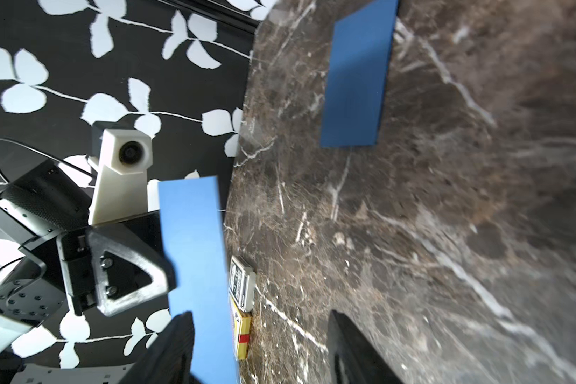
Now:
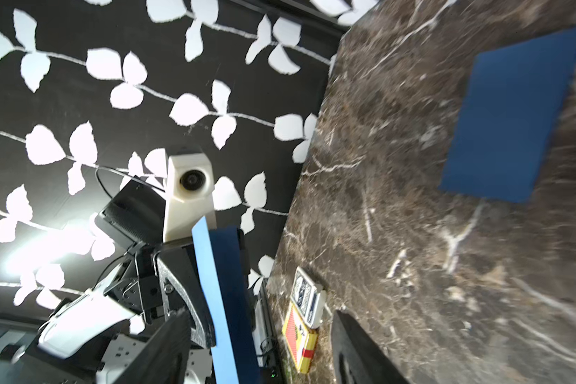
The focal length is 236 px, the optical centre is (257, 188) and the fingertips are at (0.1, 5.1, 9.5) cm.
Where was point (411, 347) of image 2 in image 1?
[314, 299]
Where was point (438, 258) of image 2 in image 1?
[327, 211]
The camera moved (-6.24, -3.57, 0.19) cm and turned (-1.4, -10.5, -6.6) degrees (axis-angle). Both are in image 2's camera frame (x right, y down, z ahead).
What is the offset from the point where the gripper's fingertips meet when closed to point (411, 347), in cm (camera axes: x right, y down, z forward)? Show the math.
In image 1: (314, 299)
Lens distortion: small
Without the rotation = (314, 299) rotated by (1.4, 10.5, 6.6) degrees = (347, 307)
Shift in x = 347 - 411 = -64 px
Pixels from centre = 347 - 257 = 90 px
Depth = (focal length * move right - pixels from centre * move ahead) / shift = (236 * (-6.24) - 90 * 0.19) / (-64) = (-1472.64 - 17.1) / (-64) = -1489.74 / (-64) = 23.3 cm
Right of the camera ≈ 15.4 cm
Down from the camera ≈ 14.7 cm
Offset = (right, down, depth) - fingertips = (15.4, 14.7, 23.3) - (0.1, 5.1, 9.5) = (15.3, 9.6, 13.8) cm
Between the fingers? no
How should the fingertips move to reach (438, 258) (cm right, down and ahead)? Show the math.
In image 1: (327, 211)
Lens distortion: small
Without the rotation = (327, 211) rotated by (1.4, 10.5, 6.6) degrees = (374, 218)
Shift in x = 374 - 438 = -64 px
Pixels from centre = 374 - 257 = 117 px
Depth = (focal length * move right - pixels from centre * move ahead) / shift = (236 * (-6.24) - 117 * 0.19) / (-64) = (-1472.64 - 22.23) / (-64) = -1494.87 / (-64) = 23.4 cm
Right of the camera ≈ 18.2 cm
Down from the camera ≈ 6.5 cm
Offset = (right, down, depth) - fingertips = (18.2, 6.5, 23.4) - (0.1, 5.1, 9.5) = (18.1, 1.4, 13.9) cm
Between the fingers? no
